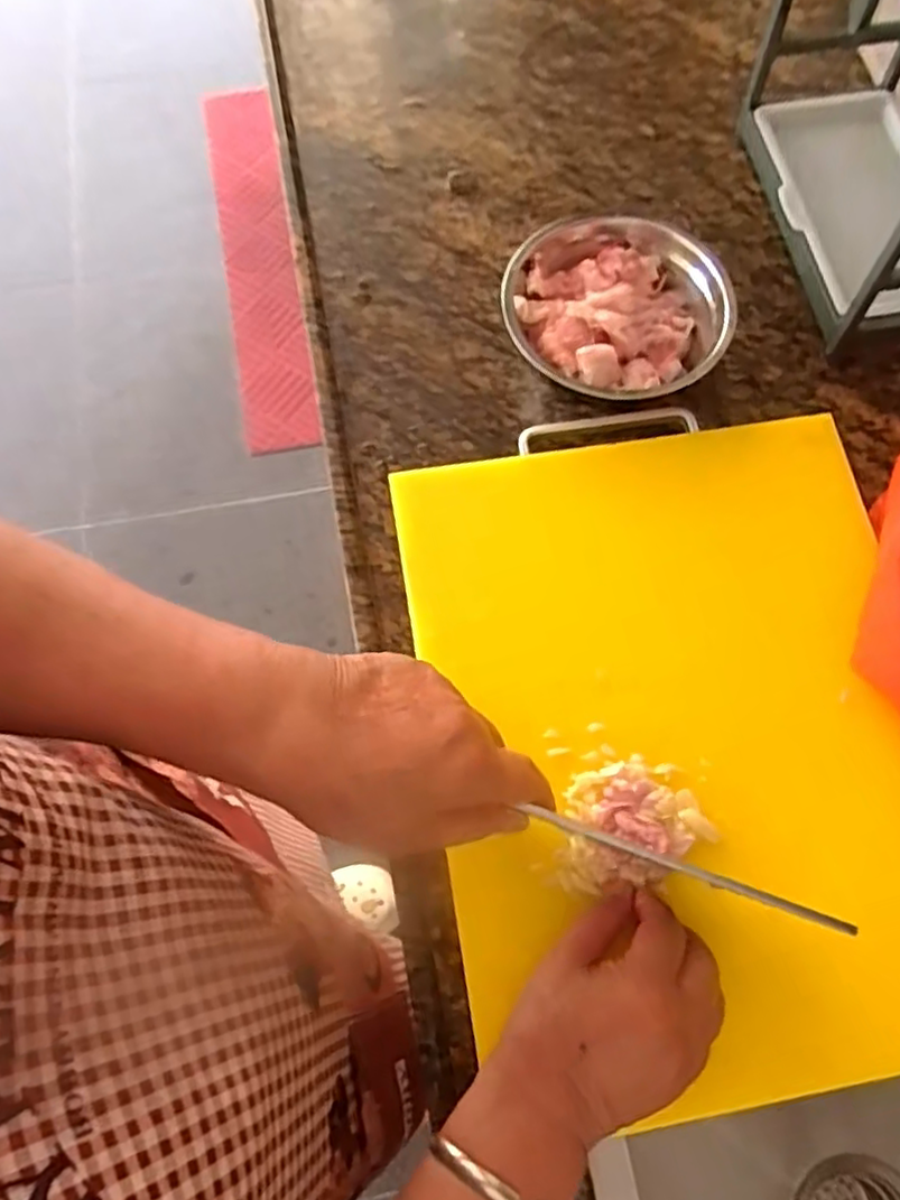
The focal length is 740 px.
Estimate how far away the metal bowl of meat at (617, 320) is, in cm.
61.1
